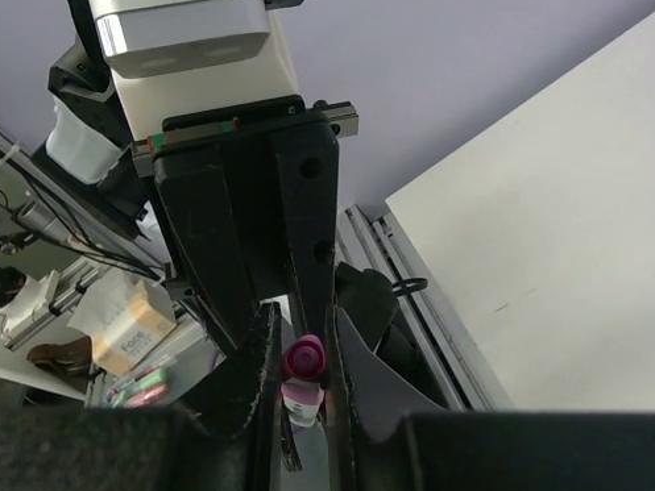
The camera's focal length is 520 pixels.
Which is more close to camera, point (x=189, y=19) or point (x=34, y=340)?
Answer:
point (x=189, y=19)
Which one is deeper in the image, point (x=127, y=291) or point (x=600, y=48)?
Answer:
point (x=127, y=291)
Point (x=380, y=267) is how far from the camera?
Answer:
0.680 m
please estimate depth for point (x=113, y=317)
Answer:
0.856 m
